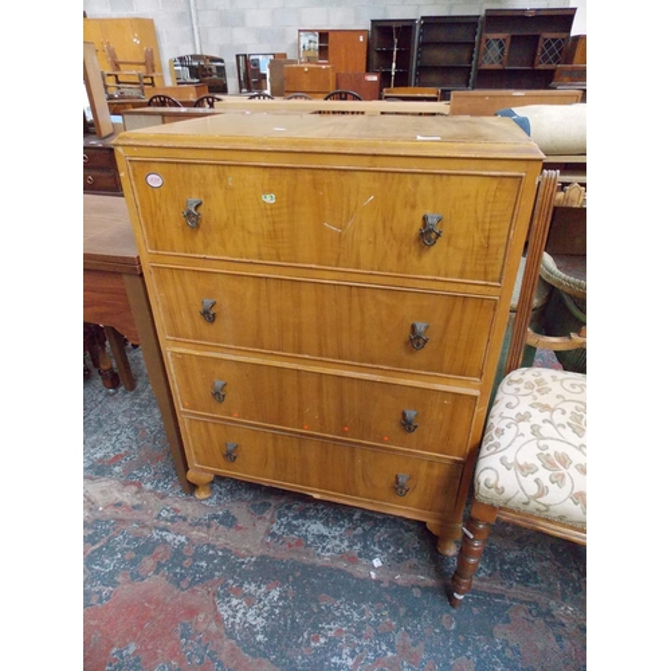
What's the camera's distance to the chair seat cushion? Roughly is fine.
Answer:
approximately 39 inches
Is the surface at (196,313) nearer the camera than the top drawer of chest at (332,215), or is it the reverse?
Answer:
the top drawer of chest at (332,215)
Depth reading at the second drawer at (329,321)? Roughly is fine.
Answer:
approximately 41 inches
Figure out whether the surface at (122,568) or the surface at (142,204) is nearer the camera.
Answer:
the surface at (142,204)
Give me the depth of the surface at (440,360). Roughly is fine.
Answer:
approximately 41 inches
